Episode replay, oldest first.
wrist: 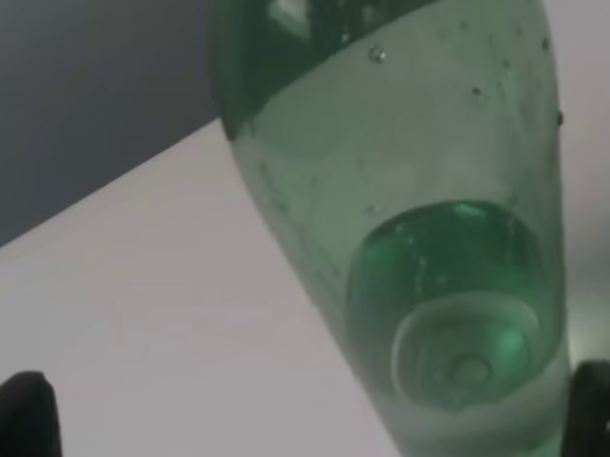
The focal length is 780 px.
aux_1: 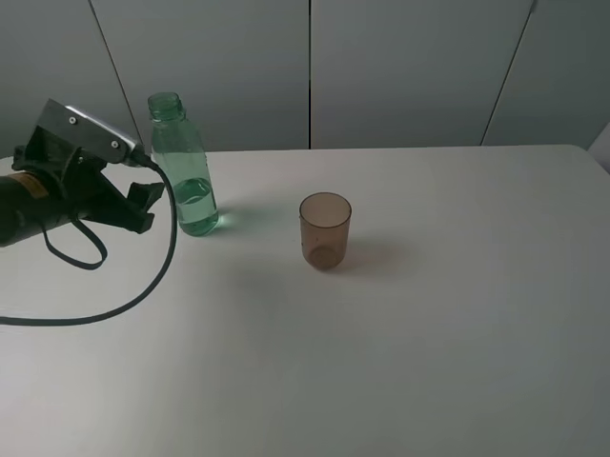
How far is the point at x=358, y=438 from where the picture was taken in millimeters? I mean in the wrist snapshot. I'd estimate 266 mm.
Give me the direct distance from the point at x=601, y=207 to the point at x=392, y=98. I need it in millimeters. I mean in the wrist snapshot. Around 190 mm.
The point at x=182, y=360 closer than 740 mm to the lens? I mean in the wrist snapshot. Yes
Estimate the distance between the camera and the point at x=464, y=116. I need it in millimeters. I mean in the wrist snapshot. 136 mm, roughly.
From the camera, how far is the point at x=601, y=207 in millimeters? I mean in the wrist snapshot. The camera is 293 mm from the point at x=601, y=207.
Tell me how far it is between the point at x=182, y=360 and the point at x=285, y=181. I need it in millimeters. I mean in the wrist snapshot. Close to 179 mm.
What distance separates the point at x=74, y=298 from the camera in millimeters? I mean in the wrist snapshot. It's 346 mm away.
